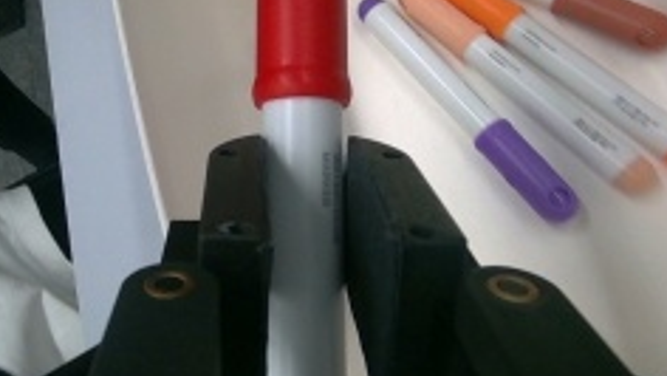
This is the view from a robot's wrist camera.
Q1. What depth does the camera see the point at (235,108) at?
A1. About 9.2 in.

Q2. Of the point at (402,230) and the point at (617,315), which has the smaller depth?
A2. The point at (402,230).

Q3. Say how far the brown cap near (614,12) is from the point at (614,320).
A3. About 4.8 in.

